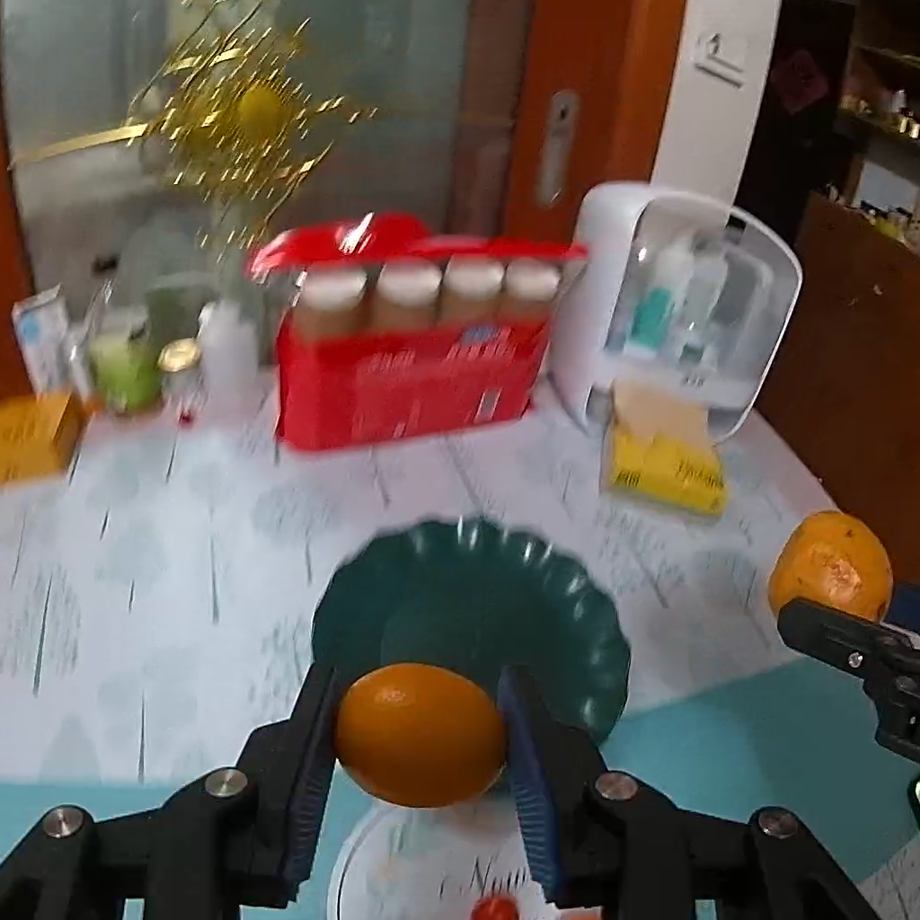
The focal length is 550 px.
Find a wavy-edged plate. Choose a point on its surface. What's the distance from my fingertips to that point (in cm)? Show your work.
Where the fingertips would meet: at (411, 685), depth ≈ 13.1 cm
Wavy-edged plate: at (472, 596), depth ≈ 44.5 cm
Ahead = object depth - fingertip depth = 44.5 - 13.1 = 31.4 cm
Right of the fingertips ≈ 4.9 cm
Down from the fingertips ≈ 0.9 cm
Total distance = √(ahead² + right² + down²) = √(31.4² + 4.9² + 0.9²) = 31.8 cm
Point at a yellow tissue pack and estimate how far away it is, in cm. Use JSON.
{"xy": [662, 457], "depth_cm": 50.8}
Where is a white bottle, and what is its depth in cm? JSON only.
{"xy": [227, 340], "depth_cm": 51.8}
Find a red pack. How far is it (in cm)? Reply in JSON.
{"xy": [362, 388], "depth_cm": 49.4}
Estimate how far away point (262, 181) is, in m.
0.506
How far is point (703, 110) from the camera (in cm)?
46.7
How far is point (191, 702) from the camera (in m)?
0.367
